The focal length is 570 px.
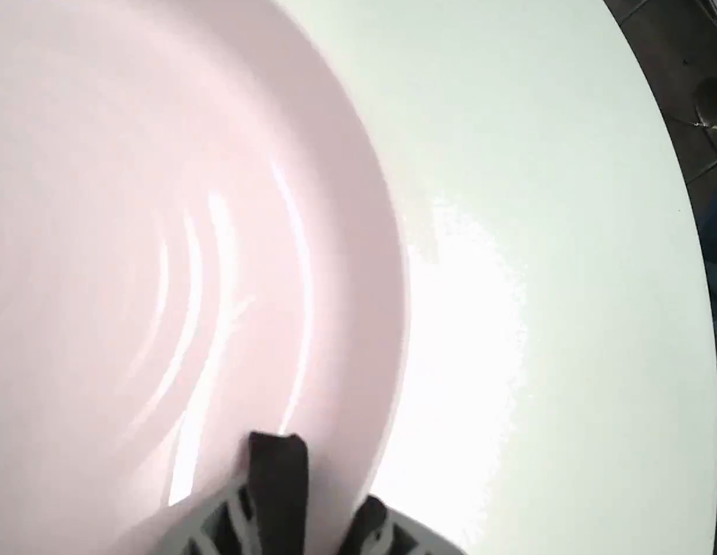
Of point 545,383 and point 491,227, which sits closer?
point 545,383

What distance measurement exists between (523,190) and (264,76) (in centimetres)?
8.7

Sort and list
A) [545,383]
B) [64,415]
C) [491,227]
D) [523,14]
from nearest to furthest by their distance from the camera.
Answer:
[64,415]
[545,383]
[491,227]
[523,14]

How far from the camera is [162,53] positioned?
6.86 inches

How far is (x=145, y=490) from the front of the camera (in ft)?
0.374

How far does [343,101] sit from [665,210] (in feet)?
0.386

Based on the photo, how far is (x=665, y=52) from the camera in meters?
1.894

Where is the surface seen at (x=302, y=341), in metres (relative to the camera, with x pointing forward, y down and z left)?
(0.140, 0.015, 0.013)

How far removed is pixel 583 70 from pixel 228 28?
0.454 feet

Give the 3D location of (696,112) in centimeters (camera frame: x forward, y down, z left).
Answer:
(174.8, -52.2, -104.9)

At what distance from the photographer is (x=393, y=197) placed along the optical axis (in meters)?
0.164

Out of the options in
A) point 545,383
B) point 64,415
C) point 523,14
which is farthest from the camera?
point 523,14

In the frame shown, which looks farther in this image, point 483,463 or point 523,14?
point 523,14

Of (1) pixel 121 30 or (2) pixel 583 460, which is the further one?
(1) pixel 121 30

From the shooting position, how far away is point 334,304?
146 millimetres

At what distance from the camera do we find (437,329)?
145mm

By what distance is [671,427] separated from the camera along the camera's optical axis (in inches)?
5.91

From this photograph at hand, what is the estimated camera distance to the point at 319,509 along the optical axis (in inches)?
4.49

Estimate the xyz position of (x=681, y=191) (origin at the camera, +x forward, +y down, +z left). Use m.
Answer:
(0.206, -0.032, -0.117)

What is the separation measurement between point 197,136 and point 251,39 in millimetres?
39

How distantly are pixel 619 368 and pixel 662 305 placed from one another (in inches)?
1.28

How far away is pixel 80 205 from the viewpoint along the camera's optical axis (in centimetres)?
14.3

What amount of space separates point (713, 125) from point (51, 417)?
2049mm
